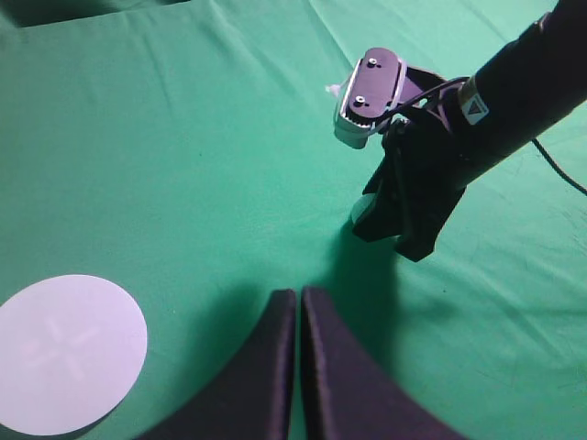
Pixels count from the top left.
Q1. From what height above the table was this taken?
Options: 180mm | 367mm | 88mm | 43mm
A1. 367mm

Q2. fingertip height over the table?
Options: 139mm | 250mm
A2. 250mm

